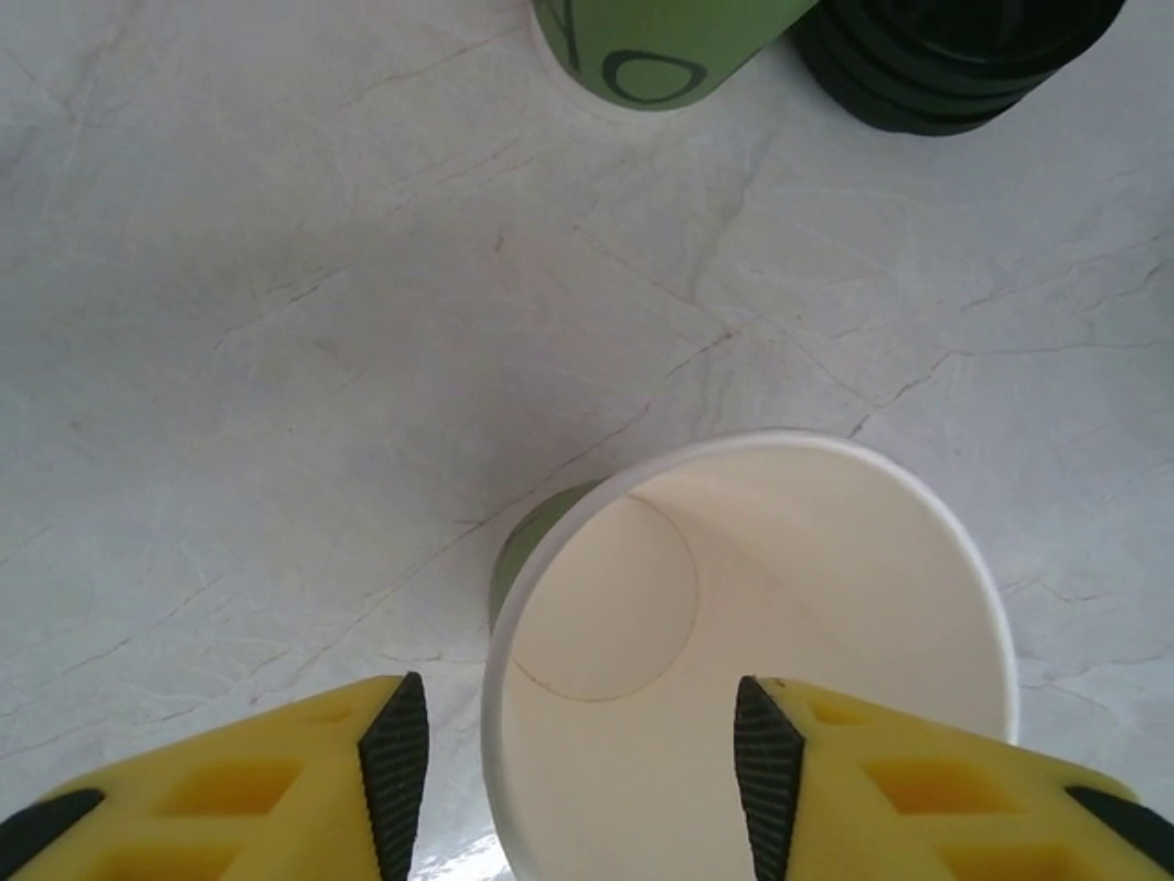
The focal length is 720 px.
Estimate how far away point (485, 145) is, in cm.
21.0
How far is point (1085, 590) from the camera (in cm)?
25.7
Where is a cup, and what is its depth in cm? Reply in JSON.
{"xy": [793, 555], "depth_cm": 16.2}
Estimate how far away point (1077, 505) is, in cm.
25.7
